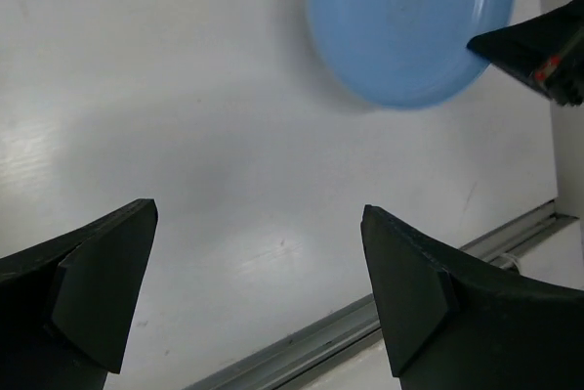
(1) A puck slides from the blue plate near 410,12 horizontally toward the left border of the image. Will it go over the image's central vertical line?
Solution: yes
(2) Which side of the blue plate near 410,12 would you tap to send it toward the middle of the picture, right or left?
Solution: right
